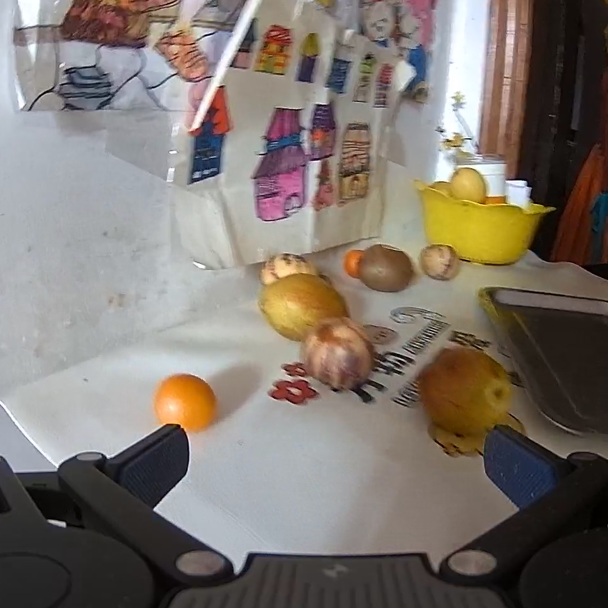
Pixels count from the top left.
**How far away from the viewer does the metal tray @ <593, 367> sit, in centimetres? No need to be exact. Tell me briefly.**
From where the picture was taken, the metal tray @ <593, 367> is about 38 centimetres away.

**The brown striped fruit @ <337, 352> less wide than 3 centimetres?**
Nope

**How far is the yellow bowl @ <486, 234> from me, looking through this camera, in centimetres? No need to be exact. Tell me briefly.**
Looking through the camera, the yellow bowl @ <486, 234> is about 62 centimetres away.

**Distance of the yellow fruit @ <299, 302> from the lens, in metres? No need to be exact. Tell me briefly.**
The yellow fruit @ <299, 302> has a depth from the camera of 0.35 metres.

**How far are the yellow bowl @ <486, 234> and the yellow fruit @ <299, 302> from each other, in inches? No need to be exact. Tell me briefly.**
Going straight from the yellow bowl @ <486, 234> to the yellow fruit @ <299, 302> covers 15 inches.

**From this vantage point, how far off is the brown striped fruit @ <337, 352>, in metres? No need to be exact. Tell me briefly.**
The estimated depth of the brown striped fruit @ <337, 352> from the camera is 0.30 metres.

